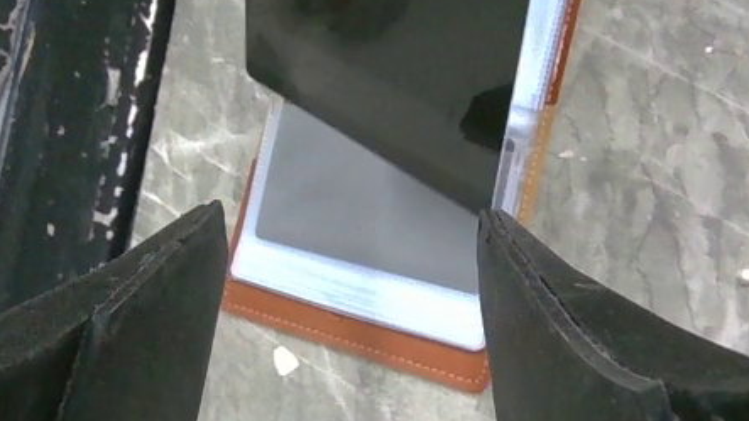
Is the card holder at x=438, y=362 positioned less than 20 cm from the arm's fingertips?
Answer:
yep
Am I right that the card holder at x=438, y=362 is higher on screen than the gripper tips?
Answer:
nope
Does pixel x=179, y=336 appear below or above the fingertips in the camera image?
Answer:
below
